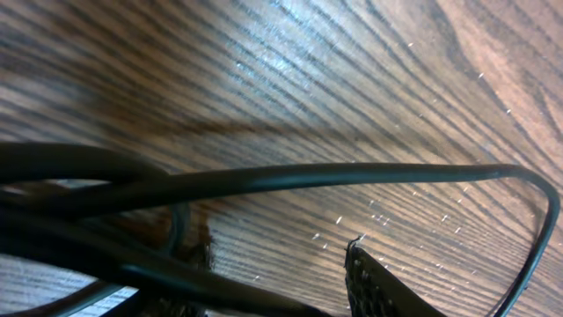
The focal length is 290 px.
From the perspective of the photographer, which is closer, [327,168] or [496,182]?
[327,168]

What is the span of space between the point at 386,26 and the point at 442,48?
0.024 meters

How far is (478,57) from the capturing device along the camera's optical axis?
0.102m

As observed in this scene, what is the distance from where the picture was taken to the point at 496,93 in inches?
4.35

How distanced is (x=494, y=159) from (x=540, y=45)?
0.153 ft

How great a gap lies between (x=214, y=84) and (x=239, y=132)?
0.052ft

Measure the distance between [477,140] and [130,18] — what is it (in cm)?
12.9

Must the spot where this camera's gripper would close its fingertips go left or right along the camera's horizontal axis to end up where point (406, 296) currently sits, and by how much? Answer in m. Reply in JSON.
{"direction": "right", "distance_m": 0.028}

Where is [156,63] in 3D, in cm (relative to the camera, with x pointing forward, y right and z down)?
(7.4, -3.3, -2.5)

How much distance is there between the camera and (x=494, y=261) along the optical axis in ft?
0.493

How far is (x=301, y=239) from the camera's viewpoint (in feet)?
0.356

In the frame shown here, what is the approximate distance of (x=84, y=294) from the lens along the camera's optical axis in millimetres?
89

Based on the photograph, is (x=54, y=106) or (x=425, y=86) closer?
(x=54, y=106)

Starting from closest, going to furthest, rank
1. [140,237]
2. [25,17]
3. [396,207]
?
1. [25,17]
2. [140,237]
3. [396,207]

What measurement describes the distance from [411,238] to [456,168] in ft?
0.116

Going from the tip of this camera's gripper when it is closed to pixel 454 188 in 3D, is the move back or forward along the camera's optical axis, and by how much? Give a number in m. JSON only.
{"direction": "forward", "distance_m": 0.027}

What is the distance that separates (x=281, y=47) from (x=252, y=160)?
3.5 cm

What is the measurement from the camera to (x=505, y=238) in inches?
5.73

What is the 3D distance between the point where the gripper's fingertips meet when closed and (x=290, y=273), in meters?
0.021

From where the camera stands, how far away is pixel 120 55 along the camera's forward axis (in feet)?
0.235

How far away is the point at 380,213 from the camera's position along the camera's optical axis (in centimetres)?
11.5

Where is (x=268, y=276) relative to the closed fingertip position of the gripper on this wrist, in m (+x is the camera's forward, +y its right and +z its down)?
(0.015, -0.004, 0.012)

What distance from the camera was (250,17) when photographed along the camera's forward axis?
0.252 feet

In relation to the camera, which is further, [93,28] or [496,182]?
[496,182]

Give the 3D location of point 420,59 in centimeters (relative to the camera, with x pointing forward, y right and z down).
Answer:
(9.6, 4.6, -3.4)

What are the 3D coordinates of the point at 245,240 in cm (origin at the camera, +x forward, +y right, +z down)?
(10.2, -1.3, 2.9)

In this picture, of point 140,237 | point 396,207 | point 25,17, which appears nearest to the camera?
point 25,17
